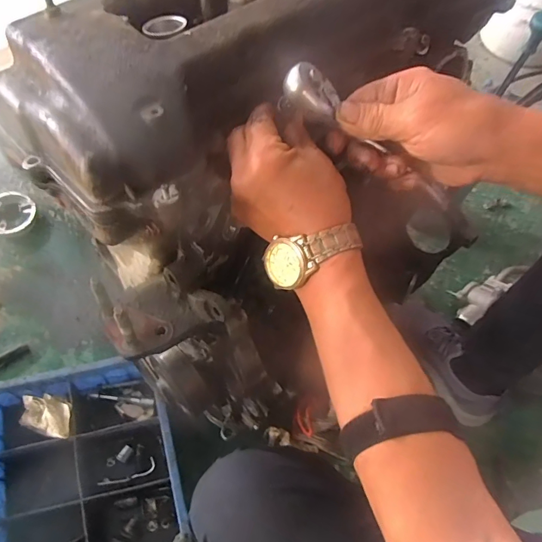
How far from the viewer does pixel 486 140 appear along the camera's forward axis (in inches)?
12.45

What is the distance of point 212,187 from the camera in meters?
0.316

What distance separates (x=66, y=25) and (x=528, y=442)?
3.128ft

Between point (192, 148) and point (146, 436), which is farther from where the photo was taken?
point (146, 436)

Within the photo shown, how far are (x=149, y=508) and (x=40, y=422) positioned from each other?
23.9cm

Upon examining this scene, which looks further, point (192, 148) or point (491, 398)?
point (491, 398)

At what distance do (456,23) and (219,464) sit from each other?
1.643 feet

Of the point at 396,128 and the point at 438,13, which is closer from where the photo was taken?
the point at 396,128

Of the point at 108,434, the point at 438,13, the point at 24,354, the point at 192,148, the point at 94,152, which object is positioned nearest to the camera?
the point at 94,152

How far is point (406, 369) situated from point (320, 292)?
77 millimetres

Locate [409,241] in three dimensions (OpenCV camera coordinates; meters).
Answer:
(0.208, -0.038, 0.692)

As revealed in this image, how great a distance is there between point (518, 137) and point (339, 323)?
16.9 cm

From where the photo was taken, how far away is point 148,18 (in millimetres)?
364

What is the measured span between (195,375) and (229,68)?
0.278 meters

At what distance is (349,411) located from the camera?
0.916ft

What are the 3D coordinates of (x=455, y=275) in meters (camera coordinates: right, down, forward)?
(0.401, 0.021, 0.999)

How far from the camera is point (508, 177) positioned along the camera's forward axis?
0.338 metres

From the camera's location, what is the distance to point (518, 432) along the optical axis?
2.735ft

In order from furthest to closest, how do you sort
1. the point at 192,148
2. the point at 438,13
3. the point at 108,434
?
1. the point at 108,434
2. the point at 438,13
3. the point at 192,148

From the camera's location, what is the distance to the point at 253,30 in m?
0.335

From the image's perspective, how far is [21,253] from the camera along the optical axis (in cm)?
86.4

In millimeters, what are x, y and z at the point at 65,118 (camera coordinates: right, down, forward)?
(-141, -102, 281)

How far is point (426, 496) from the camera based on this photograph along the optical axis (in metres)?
0.231
